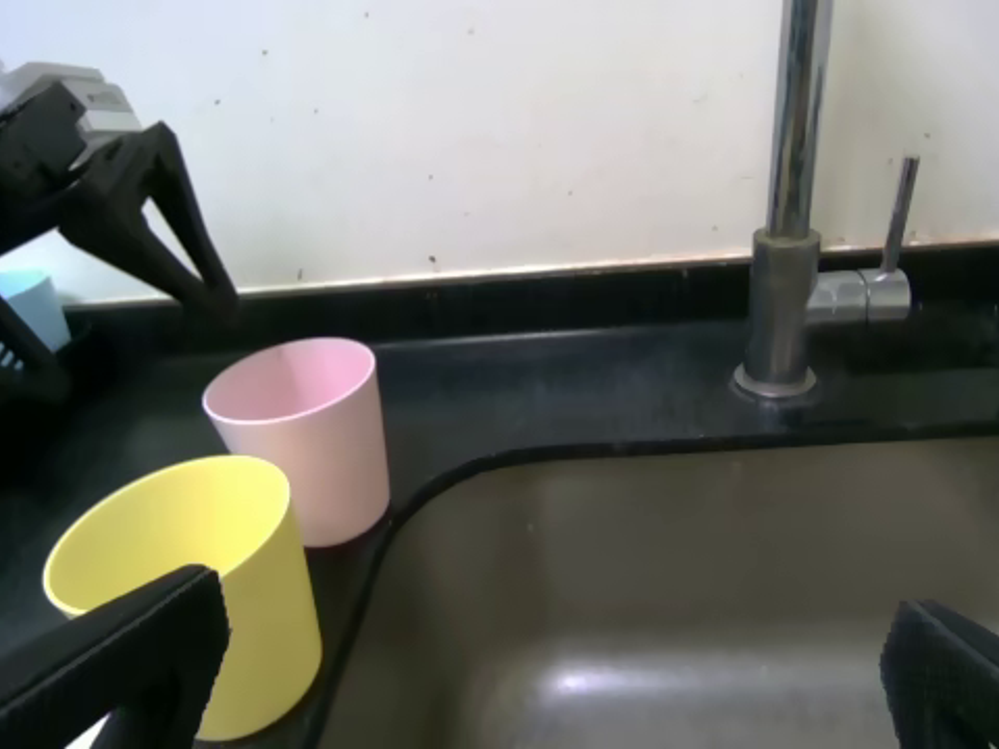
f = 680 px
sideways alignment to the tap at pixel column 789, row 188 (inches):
4.7 to the right
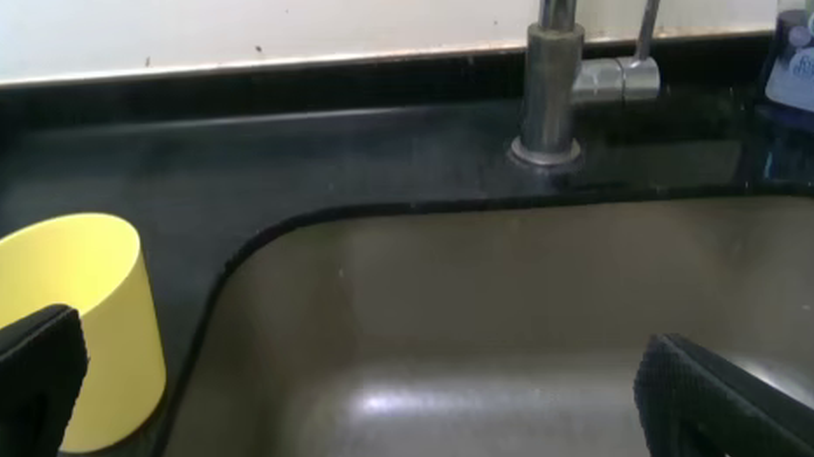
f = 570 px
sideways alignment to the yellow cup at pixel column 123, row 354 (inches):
3.9 to the left
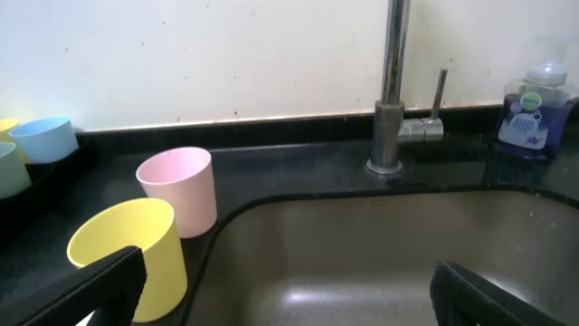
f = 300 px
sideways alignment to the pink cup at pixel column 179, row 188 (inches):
4.4 to the left
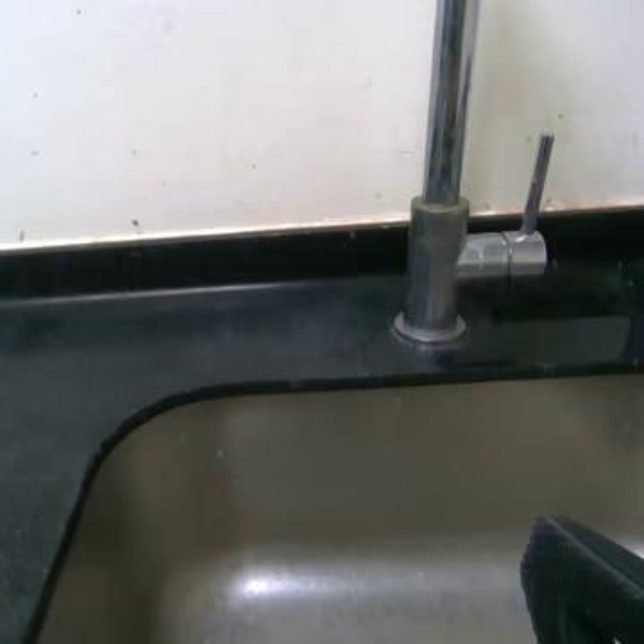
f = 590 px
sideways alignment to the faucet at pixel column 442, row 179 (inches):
4.8 to the right
